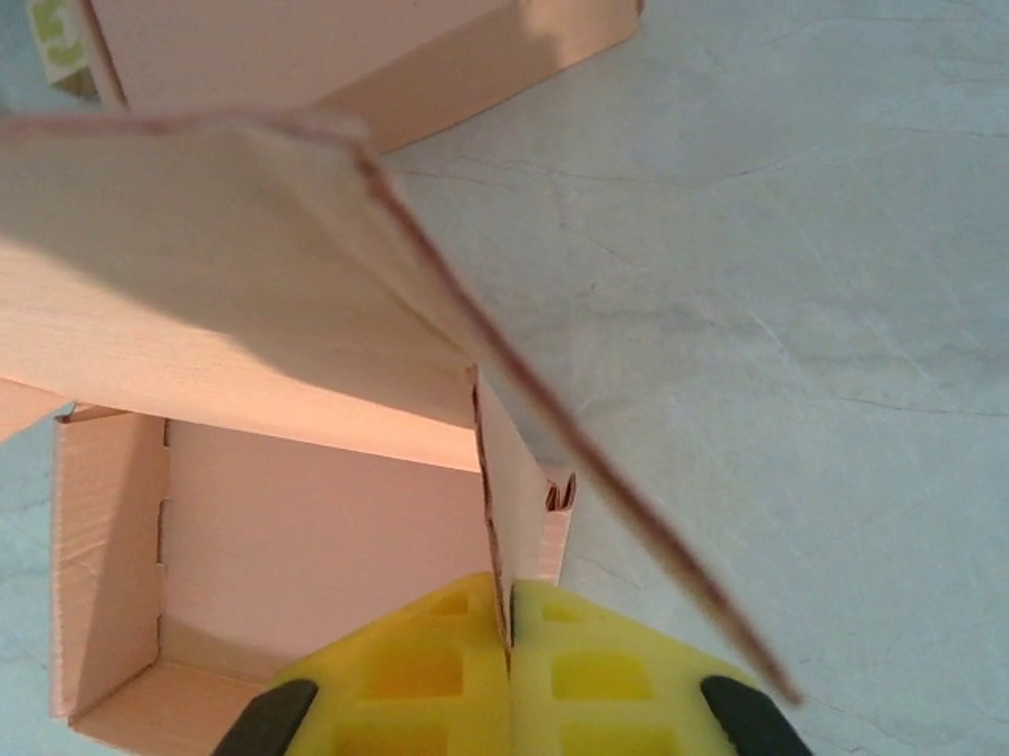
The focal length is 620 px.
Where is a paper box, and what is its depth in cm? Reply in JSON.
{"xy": [412, 66], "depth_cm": 16.4}
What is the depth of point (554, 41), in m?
0.173
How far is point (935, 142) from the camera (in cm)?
16.7
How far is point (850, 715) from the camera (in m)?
0.183
